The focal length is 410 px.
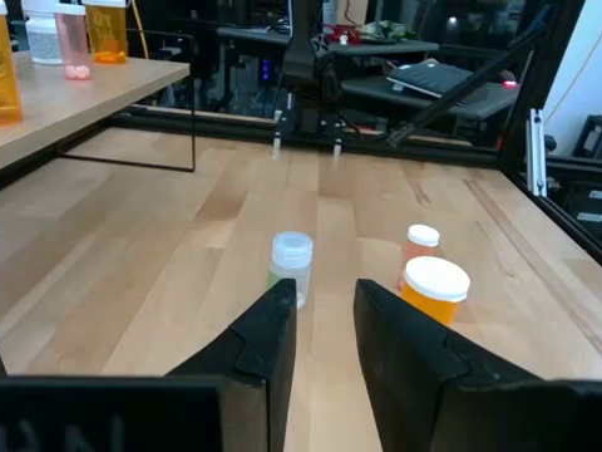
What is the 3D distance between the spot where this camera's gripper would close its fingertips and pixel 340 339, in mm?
216

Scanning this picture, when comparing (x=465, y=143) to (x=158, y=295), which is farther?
(x=465, y=143)

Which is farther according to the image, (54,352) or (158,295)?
(158,295)

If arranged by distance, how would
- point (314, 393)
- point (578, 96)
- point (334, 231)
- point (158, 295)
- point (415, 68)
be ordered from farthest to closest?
point (578, 96) > point (415, 68) > point (334, 231) > point (158, 295) > point (314, 393)

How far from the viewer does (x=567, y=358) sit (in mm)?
322

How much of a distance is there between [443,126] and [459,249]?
0.416 meters

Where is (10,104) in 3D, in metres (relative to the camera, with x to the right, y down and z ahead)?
(-0.174, -0.073, 0.237)

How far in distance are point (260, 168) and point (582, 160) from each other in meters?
0.541

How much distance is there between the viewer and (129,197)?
47.3 cm

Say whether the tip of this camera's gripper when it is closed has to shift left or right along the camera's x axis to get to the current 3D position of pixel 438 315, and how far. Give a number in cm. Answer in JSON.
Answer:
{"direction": "right", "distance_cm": 8.8}

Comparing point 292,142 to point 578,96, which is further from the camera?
point 578,96

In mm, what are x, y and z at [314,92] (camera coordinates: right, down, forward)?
(21, -219, 669)

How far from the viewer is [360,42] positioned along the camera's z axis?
1029mm

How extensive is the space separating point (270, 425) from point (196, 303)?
0.904 ft

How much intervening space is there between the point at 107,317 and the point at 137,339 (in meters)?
0.036

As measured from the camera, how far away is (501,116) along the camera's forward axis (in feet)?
2.671

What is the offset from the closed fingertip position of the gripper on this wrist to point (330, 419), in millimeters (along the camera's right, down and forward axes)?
(11, 100, 141)

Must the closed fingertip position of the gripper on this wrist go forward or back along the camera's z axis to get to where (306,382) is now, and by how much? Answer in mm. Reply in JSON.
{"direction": "forward", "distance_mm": 164}

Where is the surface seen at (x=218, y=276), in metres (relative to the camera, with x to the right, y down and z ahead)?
(-0.074, 0.046, 0.362)

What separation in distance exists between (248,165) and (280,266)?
1.049 ft

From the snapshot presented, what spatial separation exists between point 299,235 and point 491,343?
17.6 centimetres

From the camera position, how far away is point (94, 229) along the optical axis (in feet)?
1.329

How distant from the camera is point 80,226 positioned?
406 millimetres

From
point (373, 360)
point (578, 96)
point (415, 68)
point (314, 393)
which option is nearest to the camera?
point (373, 360)

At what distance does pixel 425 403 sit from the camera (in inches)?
2.42

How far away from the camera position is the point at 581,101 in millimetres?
2116

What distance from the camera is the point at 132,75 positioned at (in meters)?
0.406
